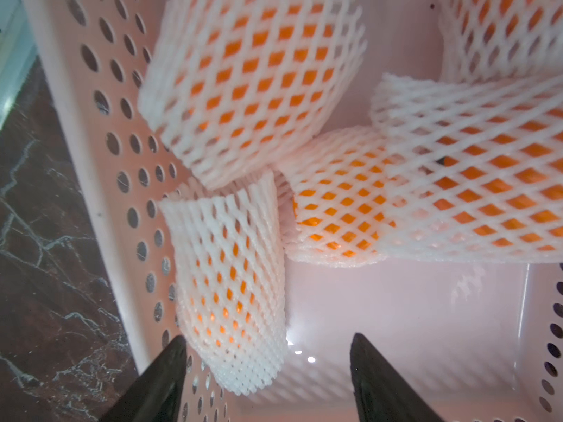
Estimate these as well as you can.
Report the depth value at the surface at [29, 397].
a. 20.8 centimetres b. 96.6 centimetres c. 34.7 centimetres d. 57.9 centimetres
a. 20.8 centimetres
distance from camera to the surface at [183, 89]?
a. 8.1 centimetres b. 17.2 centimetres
a. 8.1 centimetres
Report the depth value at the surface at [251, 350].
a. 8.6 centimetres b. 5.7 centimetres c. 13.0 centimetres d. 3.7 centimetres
c. 13.0 centimetres
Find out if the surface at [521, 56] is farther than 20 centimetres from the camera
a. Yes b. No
b. No
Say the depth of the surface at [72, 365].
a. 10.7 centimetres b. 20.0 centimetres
b. 20.0 centimetres
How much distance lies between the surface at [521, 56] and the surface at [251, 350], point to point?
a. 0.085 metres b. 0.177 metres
b. 0.177 metres
